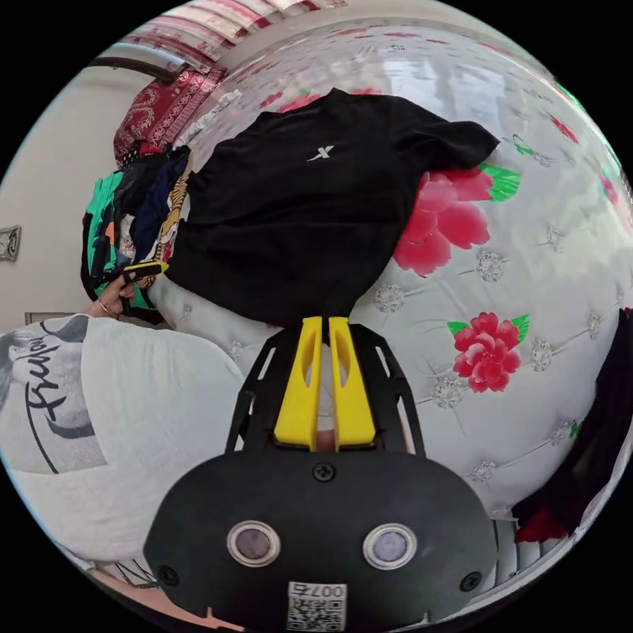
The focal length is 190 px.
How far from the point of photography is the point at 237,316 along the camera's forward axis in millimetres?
318

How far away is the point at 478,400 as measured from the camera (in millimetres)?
155

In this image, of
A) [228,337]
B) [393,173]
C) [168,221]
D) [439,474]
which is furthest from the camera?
[168,221]

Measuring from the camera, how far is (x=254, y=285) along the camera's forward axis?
0.29 m

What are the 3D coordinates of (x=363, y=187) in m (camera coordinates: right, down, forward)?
(0.062, -0.171, 0.218)

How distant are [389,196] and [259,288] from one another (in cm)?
22.6

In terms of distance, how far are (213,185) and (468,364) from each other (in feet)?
1.95

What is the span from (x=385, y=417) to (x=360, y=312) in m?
0.17

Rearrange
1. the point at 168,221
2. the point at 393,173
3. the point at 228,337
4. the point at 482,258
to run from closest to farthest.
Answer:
the point at 482,258 < the point at 393,173 < the point at 228,337 < the point at 168,221

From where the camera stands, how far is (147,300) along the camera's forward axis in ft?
2.10

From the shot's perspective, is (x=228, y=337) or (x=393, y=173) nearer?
(x=393, y=173)

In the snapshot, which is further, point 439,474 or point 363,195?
point 363,195

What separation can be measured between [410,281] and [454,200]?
12.4 cm

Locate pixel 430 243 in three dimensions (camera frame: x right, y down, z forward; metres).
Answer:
(0.131, -0.086, 0.191)

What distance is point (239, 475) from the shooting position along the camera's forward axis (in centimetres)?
4.0

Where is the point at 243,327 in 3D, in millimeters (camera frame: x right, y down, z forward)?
(-124, 17, 310)

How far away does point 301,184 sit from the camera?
0.824 ft

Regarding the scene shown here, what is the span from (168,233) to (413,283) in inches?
28.90

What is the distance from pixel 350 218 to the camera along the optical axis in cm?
22.7

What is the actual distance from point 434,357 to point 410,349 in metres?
0.03

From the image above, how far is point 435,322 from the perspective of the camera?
0.612ft

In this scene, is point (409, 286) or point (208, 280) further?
point (208, 280)

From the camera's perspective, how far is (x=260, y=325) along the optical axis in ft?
0.96
